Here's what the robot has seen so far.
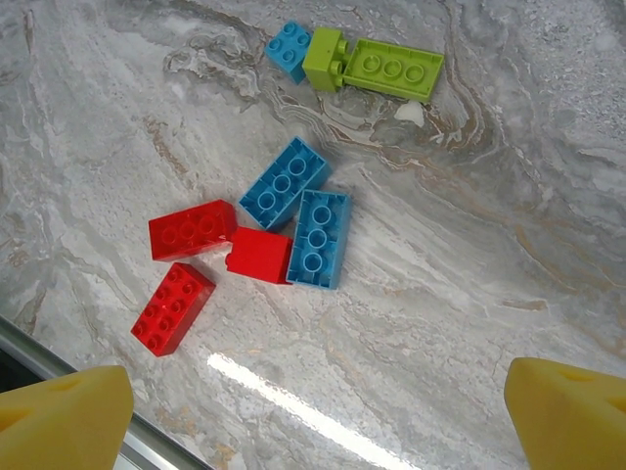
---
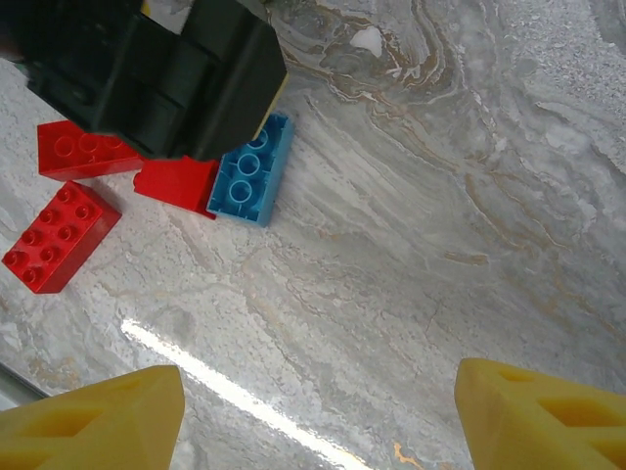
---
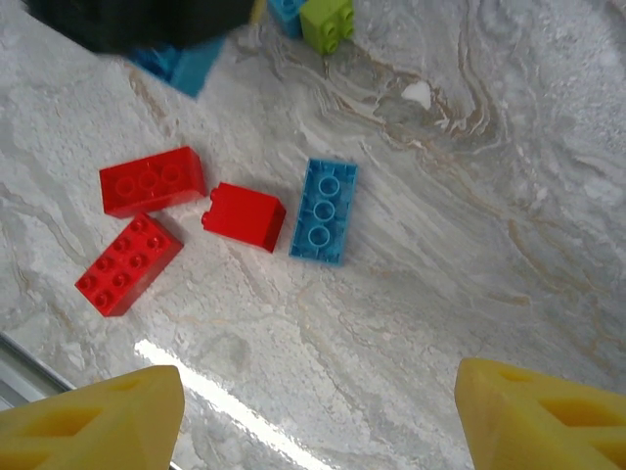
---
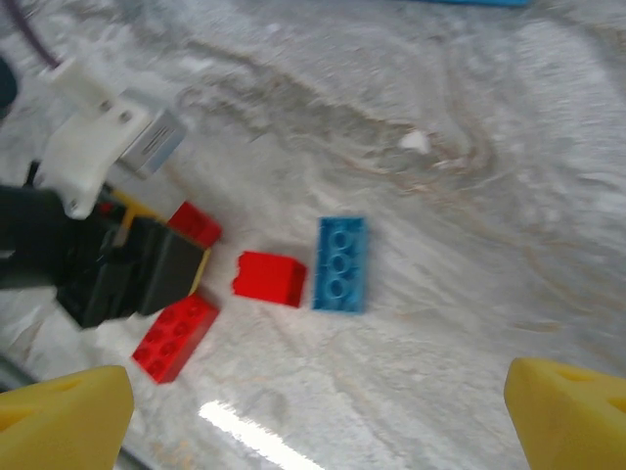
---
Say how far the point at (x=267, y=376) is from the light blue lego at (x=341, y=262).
It comes to 3.8 in.
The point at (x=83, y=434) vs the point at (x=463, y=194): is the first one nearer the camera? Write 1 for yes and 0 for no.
1
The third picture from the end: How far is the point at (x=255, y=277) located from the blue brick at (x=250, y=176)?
The distance is about 2.4 in.
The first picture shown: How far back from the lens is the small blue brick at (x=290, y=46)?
About 11.2 in.
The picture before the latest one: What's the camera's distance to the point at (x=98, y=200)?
Approximately 10.8 in.
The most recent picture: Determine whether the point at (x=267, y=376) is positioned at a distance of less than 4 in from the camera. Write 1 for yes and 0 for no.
0
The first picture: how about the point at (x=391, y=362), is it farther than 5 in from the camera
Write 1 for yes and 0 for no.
1
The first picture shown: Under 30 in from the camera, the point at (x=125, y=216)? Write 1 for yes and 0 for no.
1
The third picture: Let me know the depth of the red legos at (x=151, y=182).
Its depth is about 9.8 in.
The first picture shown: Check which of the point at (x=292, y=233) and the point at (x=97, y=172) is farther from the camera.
The point at (x=97, y=172).
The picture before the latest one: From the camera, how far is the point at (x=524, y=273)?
About 9.3 in from the camera.
